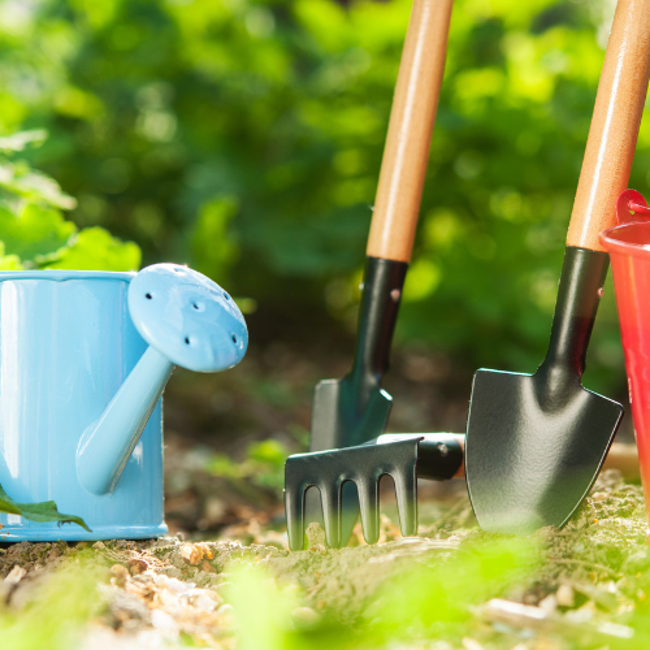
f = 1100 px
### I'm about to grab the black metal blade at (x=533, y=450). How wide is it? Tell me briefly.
A grasp on the black metal blade at (x=533, y=450) requires a jaw opening of about 1.6in.

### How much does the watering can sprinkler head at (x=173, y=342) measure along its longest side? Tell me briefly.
From one end to the other, the watering can sprinkler head at (x=173, y=342) is roughly 2.4in.

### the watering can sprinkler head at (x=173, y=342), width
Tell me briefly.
The true width of the watering can sprinkler head at (x=173, y=342) is 1.2in.

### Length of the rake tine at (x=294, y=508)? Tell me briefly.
Lengthwise, the rake tine at (x=294, y=508) comes in at around 1.0in.

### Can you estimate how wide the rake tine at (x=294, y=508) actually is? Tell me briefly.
Edge to edge, the rake tine at (x=294, y=508) spans 0.2in.

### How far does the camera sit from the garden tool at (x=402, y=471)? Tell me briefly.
In camera coordinates, the garden tool at (x=402, y=471) has a depth of 12.0in.

